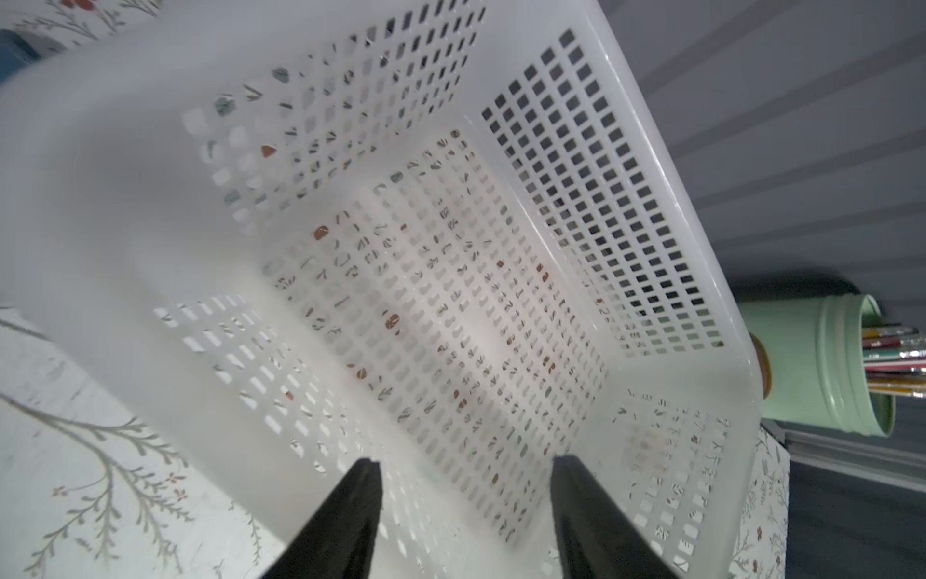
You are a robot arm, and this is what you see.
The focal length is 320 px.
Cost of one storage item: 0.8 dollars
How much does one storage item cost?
One storage item costs 0.8 dollars.
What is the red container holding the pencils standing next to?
The container is green, not red; it's by the basket.
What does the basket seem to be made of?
It seems to be made of plastic.
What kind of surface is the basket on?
It is on a white surface with a printed pattern of branching stems and small reddish and dark shapes.
From the wrist camera view, is the green pencil cup at (821, 366) on the gripper's left side?
no
Which ways, and how much each, should the gripper shift so its fingertips land on the basket at (652, 150)? Use a full sentence.
Your fingertips get to the basket at (652, 150) if you move the hand 11.8 cm right, 6.9 cm up and 15.3 cm forward.
What's the along-axis gap between the gripper tips and the green pencil cup at (821, 366)? Use a full sentence.
Measured along the approach axis, the fingertips are short of the green pencil cup at (821, 366) by 12.9 cm.
